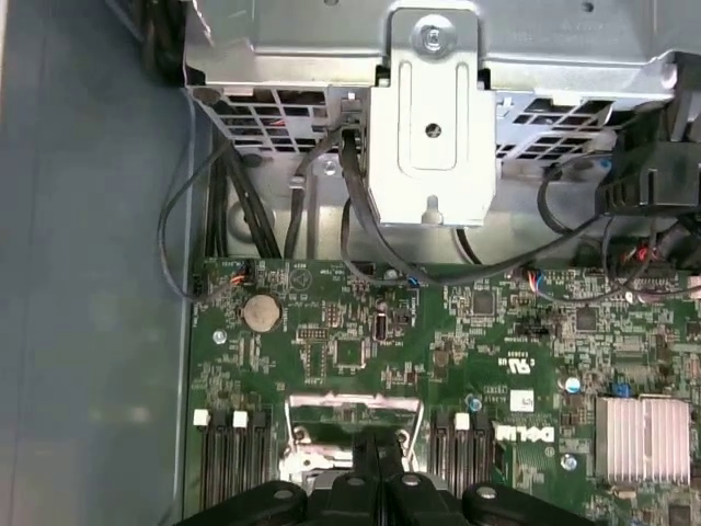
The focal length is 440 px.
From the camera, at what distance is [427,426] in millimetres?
238

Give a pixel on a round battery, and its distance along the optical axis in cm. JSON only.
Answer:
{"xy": [261, 313], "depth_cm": 23.7}

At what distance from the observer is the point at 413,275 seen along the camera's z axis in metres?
0.209

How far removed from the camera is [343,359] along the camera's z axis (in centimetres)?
24.1

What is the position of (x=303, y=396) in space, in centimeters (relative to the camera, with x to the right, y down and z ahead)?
(-2.4, 7.1, 24.0)

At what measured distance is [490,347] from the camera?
24.1 centimetres

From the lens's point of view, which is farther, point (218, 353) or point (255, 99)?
point (218, 353)

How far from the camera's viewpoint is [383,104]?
0.165 m

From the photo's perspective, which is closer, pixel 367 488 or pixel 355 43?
pixel 367 488

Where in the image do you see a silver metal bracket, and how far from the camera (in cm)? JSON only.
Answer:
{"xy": [432, 119], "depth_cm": 16.5}

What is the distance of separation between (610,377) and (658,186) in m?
0.119

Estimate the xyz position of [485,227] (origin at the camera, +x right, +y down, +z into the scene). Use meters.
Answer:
(0.081, -0.024, 0.258)

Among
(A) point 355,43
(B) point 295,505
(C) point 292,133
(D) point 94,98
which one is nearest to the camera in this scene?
(B) point 295,505

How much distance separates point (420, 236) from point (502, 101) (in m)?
0.099

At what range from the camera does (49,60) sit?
0.120 m

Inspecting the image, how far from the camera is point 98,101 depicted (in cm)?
14.9

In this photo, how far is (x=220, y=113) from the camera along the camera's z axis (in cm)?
19.8

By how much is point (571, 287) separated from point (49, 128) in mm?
247
